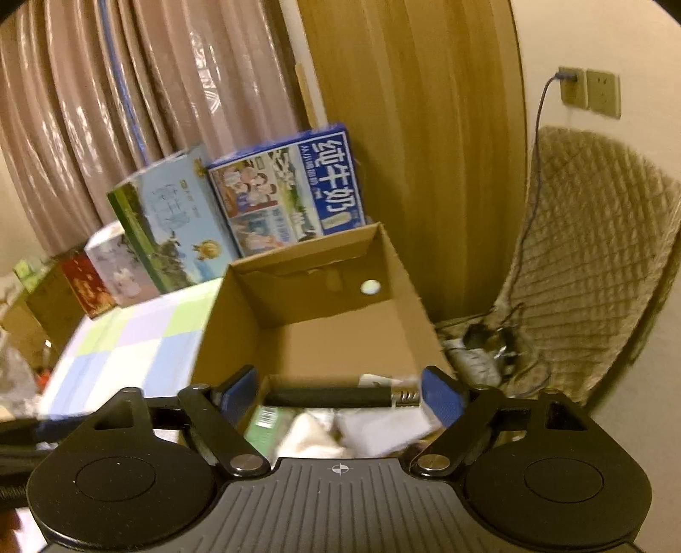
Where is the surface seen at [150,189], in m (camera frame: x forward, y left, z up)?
(0.507, 0.362, 0.201)

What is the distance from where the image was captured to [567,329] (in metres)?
0.583

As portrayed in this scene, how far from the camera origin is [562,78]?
41.5 centimetres

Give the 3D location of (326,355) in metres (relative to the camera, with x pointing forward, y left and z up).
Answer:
(0.425, 0.020, -0.083)

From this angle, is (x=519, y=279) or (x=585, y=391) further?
(x=519, y=279)

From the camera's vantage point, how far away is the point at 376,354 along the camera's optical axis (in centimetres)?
40.7

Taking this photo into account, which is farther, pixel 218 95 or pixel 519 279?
pixel 218 95

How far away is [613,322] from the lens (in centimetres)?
43.0

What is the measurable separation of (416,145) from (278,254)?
0.451 m

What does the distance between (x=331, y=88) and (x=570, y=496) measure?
697 mm

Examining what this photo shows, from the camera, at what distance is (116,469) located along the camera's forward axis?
44mm

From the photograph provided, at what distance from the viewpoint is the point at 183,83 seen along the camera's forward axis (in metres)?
1.092

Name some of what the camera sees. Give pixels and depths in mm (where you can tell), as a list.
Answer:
- black rod (332,396): 132 mm
- box (396,272)

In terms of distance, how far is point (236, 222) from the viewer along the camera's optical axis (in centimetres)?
62.5

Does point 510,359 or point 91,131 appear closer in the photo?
point 510,359

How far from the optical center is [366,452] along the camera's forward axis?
0.279 meters

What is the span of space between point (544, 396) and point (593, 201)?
0.597 meters

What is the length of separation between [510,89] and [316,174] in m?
0.536
